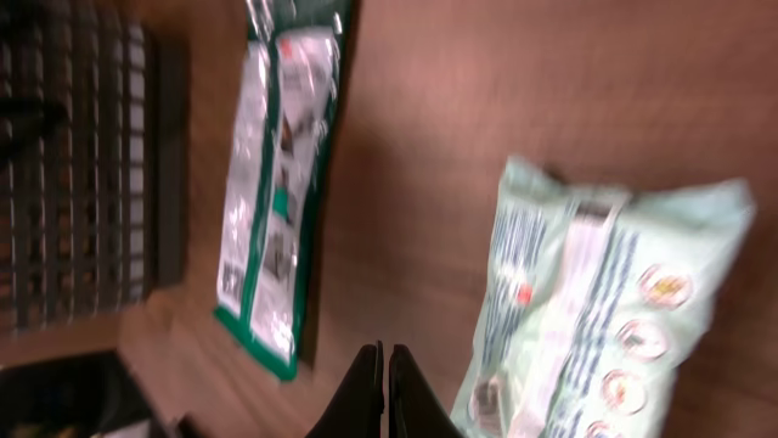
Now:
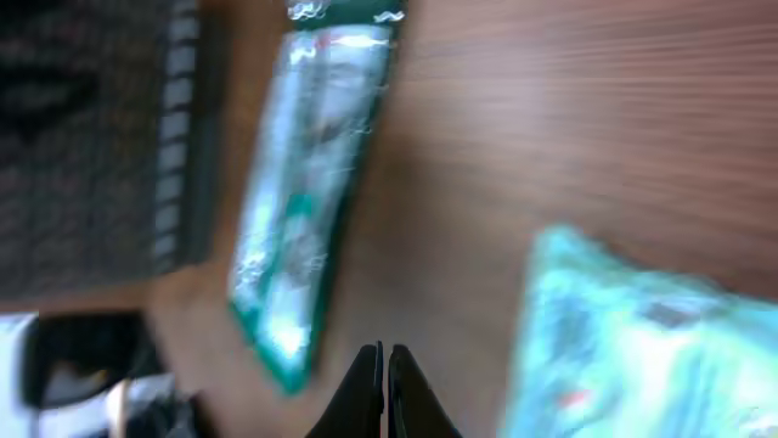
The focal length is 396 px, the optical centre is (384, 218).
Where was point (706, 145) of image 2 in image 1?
[606, 88]
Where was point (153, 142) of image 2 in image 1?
[119, 165]
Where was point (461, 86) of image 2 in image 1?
[410, 72]
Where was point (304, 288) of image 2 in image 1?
[284, 281]
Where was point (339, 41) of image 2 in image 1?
[297, 47]
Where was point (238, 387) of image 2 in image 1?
[227, 398]
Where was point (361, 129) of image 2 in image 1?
[326, 123]
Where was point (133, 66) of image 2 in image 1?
[92, 93]
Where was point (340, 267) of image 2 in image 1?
[319, 254]
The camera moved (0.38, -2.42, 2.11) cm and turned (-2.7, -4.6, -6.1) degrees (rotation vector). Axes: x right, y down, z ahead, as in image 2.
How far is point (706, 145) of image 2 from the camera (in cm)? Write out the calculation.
In image 1: (606, 88)
Lens distortion: small
Corrected for the turn = (606, 88) rotated by (2.7, 4.6, 6.1) degrees = (669, 88)
Disparity in y = 88 - 145 = -57 px
Pixels from centre = 88 - 218 = -130 px
Depth = (focal length * move down - pixels from centre * move ahead) / disparity = (396 * (-2.42) - (-130) * 2.11) / (-57) = (-958.32 - (-274.3)) / (-57) = -684.02 / (-57) = 12.0 cm
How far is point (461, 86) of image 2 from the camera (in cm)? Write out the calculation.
In image 1: (410, 72)
Lens distortion: small
Corrected for the turn = (410, 72) rotated by (2.7, 4.6, 6.1) degrees = (460, 54)
Disparity in y = 54 - 86 = -32 px
Pixels from centre = 54 - 218 = -164 px
Depth = (focal length * move down - pixels from centre * move ahead) / disparity = (396 * (-2.42) - (-164) * 2.11) / (-32) = (-958.32 - (-346.04)) / (-32) = -612.28 / (-32) = 19.1 cm
